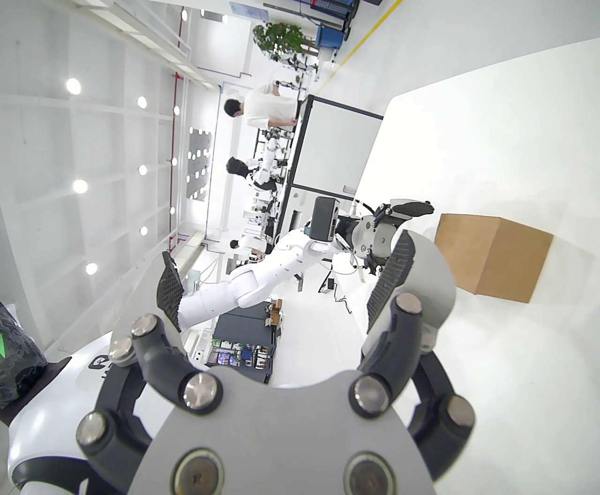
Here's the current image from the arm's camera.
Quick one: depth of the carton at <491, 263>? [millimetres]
217 millimetres.

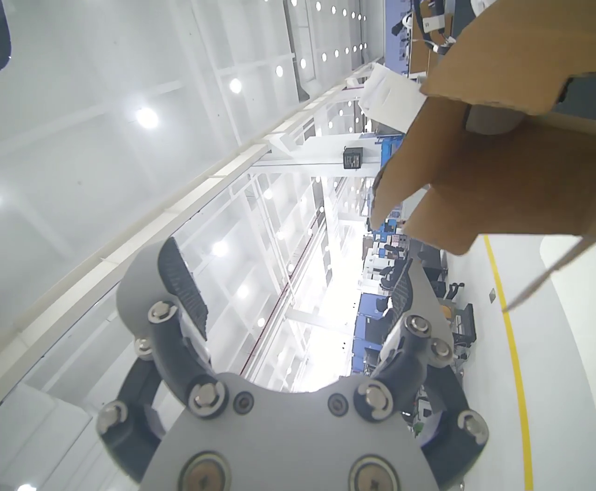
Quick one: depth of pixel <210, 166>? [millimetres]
8466 millimetres.

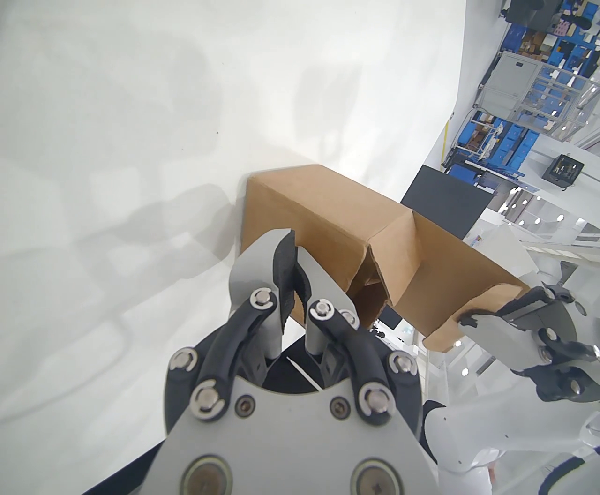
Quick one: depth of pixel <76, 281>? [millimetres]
94 millimetres.

